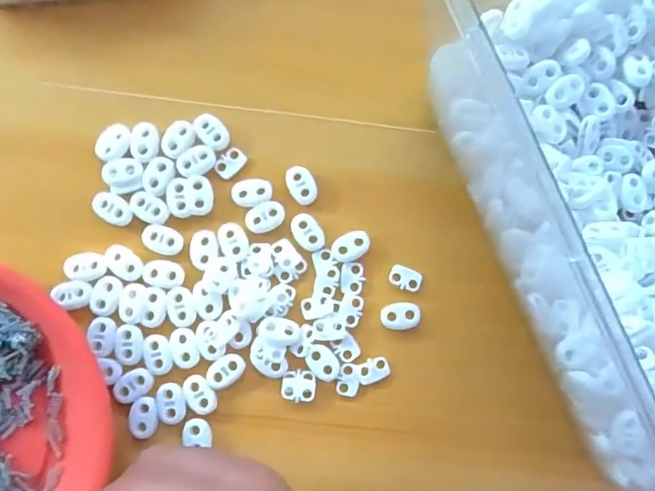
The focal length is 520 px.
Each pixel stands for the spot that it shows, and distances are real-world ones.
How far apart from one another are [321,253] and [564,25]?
0.600 ft

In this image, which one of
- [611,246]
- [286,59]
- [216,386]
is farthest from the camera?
[286,59]

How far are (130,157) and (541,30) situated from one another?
0.235 m

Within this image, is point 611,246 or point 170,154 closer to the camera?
point 611,246

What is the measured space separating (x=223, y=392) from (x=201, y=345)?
1.14 inches

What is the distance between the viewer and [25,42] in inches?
13.79

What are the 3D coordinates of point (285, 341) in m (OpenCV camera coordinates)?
(-0.023, 0.054, 0.290)

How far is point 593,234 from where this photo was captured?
0.269m

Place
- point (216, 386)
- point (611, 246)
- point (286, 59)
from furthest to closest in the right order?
point (286, 59), point (216, 386), point (611, 246)

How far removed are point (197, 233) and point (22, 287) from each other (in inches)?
3.72

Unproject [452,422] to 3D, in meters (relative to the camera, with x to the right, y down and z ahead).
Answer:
(0.069, 0.098, 0.277)

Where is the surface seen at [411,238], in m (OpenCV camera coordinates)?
(0.049, -0.003, 0.300)

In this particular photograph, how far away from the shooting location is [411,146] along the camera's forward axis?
312mm

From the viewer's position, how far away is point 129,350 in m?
0.295

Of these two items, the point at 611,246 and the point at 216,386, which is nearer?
the point at 611,246

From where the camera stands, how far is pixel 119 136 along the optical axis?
31.6cm

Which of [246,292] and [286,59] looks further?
[286,59]

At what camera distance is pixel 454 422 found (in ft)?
0.905

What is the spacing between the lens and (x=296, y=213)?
12.07 inches

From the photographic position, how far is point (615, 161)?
28.9 centimetres

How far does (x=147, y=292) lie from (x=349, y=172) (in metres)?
0.133

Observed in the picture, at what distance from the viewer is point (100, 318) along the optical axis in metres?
0.301

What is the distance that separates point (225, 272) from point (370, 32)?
16.8 centimetres
